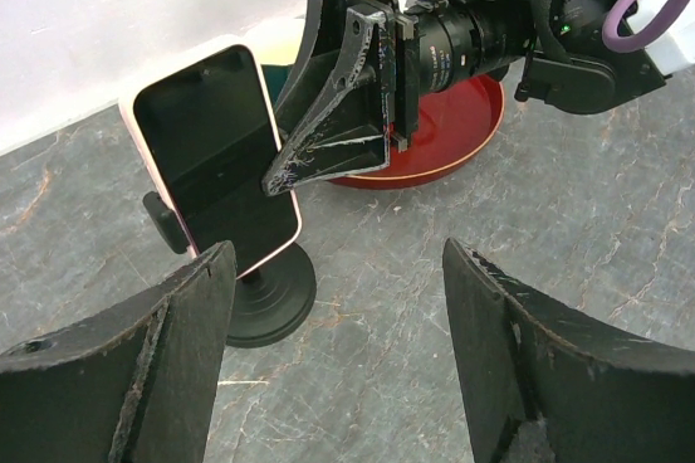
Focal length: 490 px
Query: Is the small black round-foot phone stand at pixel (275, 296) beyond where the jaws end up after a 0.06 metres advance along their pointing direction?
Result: yep
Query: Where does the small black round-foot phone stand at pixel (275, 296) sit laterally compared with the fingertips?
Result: 0.058 metres left, approximately.
